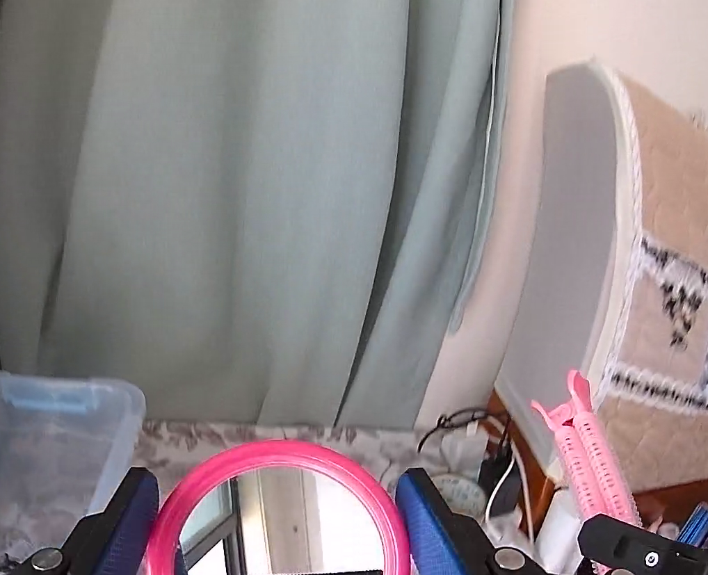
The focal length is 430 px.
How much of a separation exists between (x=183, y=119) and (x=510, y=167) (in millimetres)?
397

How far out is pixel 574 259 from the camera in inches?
17.48

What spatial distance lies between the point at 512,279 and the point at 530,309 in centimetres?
6.7

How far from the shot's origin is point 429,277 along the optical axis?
0.507 m

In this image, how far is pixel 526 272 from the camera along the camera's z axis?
1.876 ft

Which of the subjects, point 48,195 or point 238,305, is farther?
point 238,305

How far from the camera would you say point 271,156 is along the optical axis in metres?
0.425

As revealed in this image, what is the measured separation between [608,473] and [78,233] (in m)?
0.490

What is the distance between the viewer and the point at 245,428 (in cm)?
53.2

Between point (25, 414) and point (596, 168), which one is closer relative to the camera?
point (25, 414)

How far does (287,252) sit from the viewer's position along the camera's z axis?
1.526ft

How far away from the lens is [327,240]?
1.476 ft

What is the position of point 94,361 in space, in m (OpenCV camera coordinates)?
(-0.321, 0.084, 0.453)

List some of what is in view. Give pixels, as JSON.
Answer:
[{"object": "round pink-rimmed mirror", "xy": [279, 553]}]

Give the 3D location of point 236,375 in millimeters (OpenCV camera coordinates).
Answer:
(-149, 111, 520)

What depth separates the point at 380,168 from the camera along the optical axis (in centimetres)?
43.2

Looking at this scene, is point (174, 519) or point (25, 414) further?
point (25, 414)

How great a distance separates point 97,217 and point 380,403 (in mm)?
432
